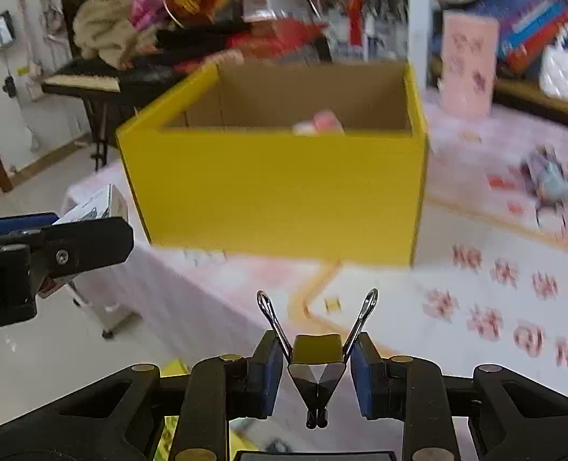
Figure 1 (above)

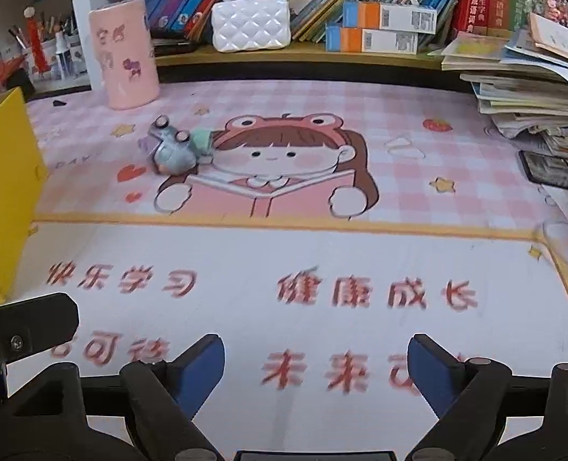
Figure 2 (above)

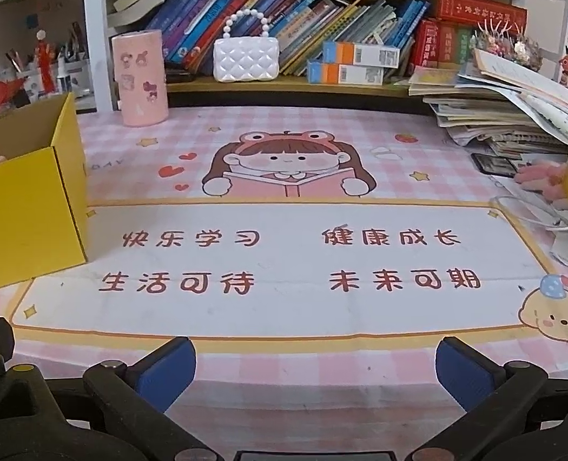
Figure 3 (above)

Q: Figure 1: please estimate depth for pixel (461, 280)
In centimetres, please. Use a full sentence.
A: Seen from the camera, pixel (461, 280) lies at a depth of 30.5 cm.
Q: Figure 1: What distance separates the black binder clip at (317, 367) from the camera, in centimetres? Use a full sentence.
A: The black binder clip at (317, 367) is at a depth of 11.5 cm.
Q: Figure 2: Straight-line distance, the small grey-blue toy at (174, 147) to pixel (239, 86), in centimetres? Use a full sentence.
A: The real-world distance between the small grey-blue toy at (174, 147) and pixel (239, 86) is approximately 26.0 cm.
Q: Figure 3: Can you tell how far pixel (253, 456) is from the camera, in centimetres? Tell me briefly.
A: Pixel (253, 456) is at a depth of 5.6 cm.
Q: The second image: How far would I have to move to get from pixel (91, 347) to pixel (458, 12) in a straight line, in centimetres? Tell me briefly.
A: distance from pixel (91, 347) to pixel (458, 12) is roughly 68.2 cm
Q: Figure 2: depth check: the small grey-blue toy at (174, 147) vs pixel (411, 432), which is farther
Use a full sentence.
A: Between the small grey-blue toy at (174, 147) and pixel (411, 432), the greater distance from the camera belongs to the small grey-blue toy at (174, 147).
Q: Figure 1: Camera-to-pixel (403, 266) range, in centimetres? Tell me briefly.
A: Pixel (403, 266) is at a depth of 32.2 cm.
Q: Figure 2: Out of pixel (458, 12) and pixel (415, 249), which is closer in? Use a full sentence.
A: Out of pixel (458, 12) and pixel (415, 249), closest to the camera is pixel (415, 249).
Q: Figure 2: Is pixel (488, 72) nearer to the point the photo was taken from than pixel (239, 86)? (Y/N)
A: Y
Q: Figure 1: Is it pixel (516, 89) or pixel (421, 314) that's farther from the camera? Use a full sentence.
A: Out of pixel (516, 89) and pixel (421, 314), the one further from the camera is pixel (516, 89).
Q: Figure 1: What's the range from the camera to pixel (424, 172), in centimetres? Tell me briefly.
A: The distance from the camera to pixel (424, 172) is 26.6 cm.
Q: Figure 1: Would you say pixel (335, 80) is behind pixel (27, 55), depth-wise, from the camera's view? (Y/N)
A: N
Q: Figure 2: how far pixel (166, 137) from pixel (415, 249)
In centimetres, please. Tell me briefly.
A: distance from pixel (166, 137) to pixel (415, 249) is roughly 25.3 cm
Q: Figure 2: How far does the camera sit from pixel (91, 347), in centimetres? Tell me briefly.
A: The range from the camera to pixel (91, 347) is 24.3 cm.
